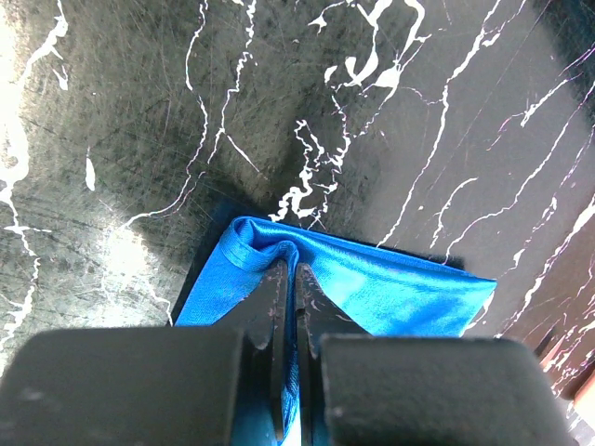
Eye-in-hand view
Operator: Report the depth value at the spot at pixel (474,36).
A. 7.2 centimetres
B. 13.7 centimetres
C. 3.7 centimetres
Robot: B
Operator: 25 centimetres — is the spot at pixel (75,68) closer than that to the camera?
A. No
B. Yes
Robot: B
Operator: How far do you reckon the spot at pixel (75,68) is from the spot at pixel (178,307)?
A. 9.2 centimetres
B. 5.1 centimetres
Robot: A
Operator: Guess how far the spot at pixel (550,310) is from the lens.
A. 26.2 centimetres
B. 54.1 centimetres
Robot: A
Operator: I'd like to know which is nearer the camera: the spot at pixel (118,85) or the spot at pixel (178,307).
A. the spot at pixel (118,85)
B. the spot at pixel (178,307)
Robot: A
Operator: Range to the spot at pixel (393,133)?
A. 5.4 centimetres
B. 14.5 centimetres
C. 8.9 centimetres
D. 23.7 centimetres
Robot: B
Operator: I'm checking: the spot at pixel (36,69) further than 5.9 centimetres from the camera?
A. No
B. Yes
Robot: B
